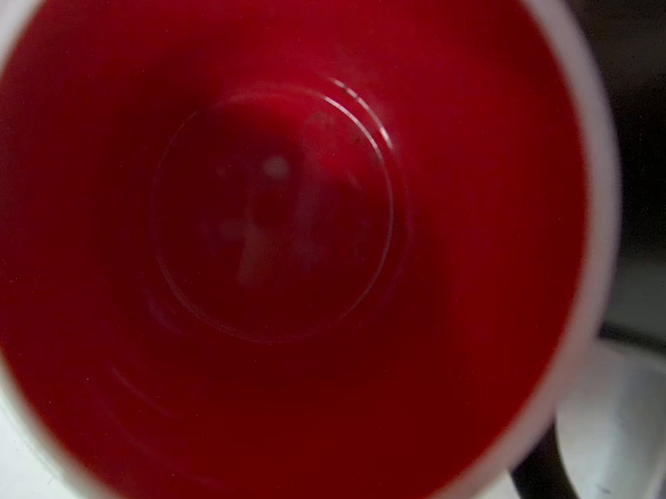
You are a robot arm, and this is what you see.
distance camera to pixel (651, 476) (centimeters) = 15
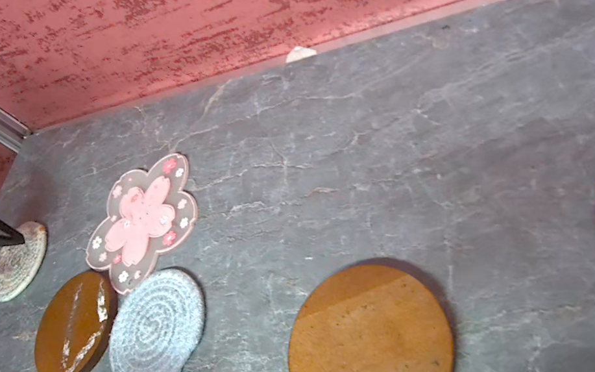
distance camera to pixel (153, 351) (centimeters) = 37
